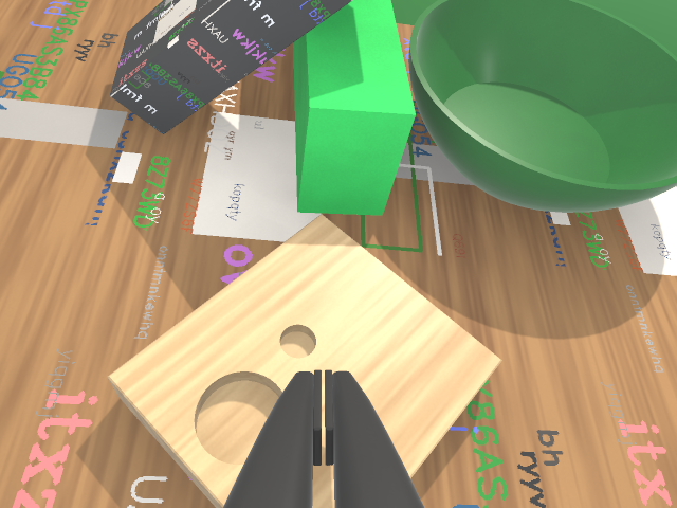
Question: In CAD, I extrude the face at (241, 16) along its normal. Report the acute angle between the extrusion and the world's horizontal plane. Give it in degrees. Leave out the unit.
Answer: 0

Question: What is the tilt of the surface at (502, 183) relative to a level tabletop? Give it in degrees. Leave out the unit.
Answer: 64

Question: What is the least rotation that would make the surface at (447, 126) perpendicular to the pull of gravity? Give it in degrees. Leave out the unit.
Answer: 80

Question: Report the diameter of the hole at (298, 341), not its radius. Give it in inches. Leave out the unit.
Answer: 0.4

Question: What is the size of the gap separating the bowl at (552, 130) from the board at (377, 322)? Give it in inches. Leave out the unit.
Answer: 2.1

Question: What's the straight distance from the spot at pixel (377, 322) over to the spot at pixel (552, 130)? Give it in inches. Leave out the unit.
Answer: 5.8

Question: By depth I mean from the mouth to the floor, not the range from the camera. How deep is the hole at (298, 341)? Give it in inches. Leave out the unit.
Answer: 0.2

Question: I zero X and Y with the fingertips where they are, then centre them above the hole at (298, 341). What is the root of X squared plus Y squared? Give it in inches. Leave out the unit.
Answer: 0.8

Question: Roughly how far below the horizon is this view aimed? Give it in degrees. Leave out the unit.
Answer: 54

